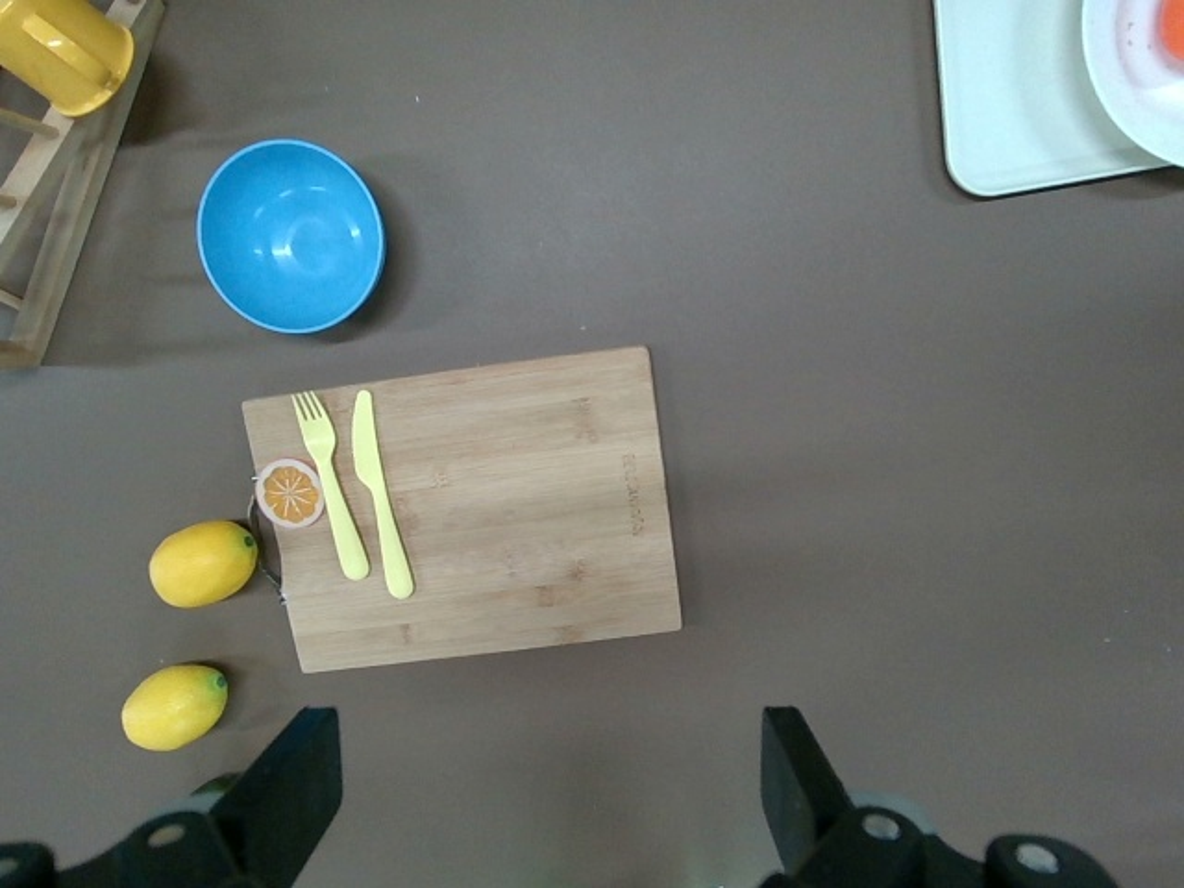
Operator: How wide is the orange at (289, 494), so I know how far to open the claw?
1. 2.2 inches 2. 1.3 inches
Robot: 1
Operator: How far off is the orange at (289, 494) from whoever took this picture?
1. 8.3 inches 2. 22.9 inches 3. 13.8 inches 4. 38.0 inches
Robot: 2
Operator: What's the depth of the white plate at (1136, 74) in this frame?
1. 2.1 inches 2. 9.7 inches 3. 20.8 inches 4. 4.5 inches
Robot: 3
